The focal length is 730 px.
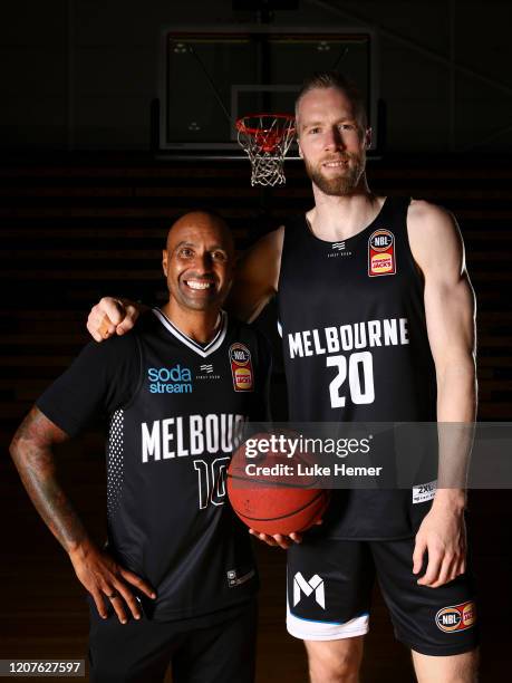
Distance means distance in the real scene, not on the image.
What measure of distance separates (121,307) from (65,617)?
224 cm

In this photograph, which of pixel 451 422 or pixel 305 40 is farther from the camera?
pixel 305 40

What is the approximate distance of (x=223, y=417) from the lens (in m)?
1.86

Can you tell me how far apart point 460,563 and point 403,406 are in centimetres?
44

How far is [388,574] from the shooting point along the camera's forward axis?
2.03 m

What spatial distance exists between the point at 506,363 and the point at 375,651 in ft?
19.3

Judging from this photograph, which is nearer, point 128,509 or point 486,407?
point 128,509

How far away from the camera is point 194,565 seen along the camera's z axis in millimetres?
1807

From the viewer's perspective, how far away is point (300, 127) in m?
2.14

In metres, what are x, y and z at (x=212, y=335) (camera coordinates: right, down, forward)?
(-0.12, -0.02, 1.96)

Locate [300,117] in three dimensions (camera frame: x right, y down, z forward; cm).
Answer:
(13, -66, 215)

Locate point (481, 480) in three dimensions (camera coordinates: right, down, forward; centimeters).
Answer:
(188, 116, 611)

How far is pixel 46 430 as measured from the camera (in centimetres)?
182

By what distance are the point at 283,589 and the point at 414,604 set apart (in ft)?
6.52

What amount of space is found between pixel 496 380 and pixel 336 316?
6800 mm

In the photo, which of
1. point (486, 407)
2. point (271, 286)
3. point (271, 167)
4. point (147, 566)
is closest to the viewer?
point (147, 566)

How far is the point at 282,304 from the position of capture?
216 centimetres

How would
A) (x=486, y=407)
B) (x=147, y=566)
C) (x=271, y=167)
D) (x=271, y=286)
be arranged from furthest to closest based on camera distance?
1. (x=486, y=407)
2. (x=271, y=167)
3. (x=271, y=286)
4. (x=147, y=566)

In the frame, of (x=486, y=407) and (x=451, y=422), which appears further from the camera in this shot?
(x=486, y=407)

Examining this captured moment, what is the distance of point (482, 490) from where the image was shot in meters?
6.07

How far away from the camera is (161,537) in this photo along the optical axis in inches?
71.2

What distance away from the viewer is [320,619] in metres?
2.08

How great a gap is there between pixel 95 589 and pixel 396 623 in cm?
85
